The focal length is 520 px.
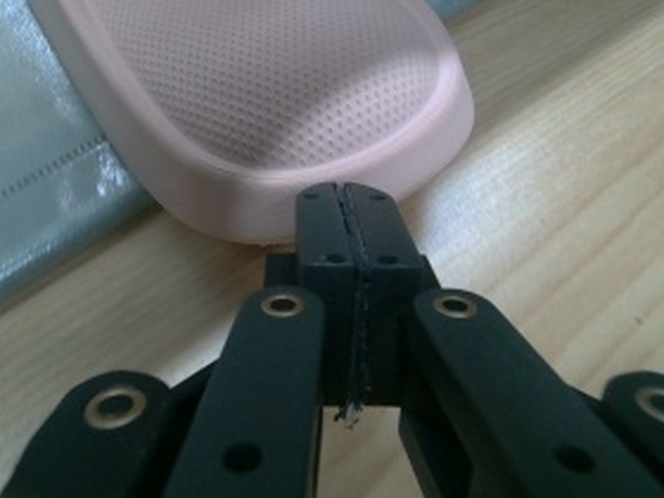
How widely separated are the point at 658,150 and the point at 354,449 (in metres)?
0.129

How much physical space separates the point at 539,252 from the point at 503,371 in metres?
0.090

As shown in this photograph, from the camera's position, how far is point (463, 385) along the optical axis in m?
0.062

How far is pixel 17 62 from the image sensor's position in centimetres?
16.5

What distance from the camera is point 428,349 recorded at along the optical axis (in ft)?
0.234

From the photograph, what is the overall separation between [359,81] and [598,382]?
3.68 inches

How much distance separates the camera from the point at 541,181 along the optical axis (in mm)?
155

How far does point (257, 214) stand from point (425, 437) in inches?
2.01

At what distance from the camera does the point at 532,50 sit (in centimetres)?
17.8

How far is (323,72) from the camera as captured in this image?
0.106 meters

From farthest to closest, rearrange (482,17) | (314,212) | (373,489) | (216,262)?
1. (482,17)
2. (216,262)
3. (373,489)
4. (314,212)

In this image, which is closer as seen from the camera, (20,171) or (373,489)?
(373,489)

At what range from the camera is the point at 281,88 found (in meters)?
0.103

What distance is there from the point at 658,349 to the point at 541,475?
106 mm

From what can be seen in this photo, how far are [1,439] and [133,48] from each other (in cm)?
9.6

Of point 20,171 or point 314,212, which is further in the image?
point 20,171

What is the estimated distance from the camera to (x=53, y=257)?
134mm

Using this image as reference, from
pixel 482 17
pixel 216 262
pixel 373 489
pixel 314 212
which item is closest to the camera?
pixel 314 212

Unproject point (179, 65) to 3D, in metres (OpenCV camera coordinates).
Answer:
(-0.033, -0.039, 0.107)

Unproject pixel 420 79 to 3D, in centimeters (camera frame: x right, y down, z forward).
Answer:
(1.8, -3.6, 10.8)

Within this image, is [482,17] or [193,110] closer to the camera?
[193,110]

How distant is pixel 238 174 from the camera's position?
0.097 meters

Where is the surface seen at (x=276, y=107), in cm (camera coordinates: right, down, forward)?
(-1.1, -2.8, 10.2)
